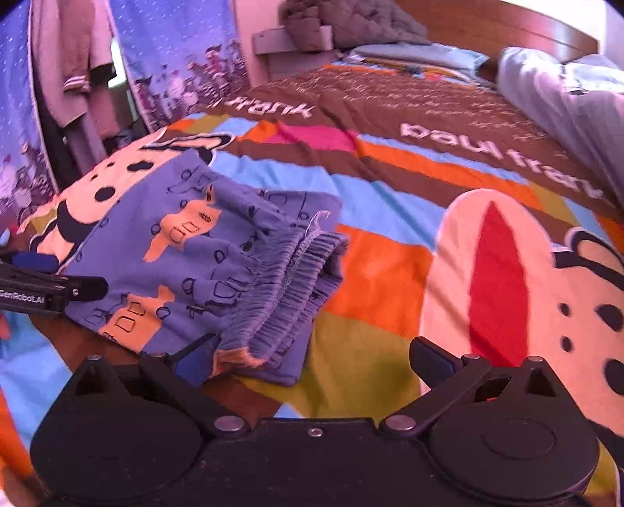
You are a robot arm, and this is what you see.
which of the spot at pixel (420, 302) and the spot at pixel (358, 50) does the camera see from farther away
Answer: The spot at pixel (358, 50)
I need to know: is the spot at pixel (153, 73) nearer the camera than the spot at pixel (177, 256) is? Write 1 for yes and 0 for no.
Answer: 0
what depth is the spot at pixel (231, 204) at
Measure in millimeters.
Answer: Roughly 223 mm
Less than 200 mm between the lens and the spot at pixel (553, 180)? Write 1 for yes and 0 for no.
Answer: 0
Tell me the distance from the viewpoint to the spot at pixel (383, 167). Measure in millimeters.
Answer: Roughly 337 mm
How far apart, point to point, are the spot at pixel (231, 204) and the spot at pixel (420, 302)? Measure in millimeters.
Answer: Roughly 161 mm
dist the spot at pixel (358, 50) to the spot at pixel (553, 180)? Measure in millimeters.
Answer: Roughly 1203 mm
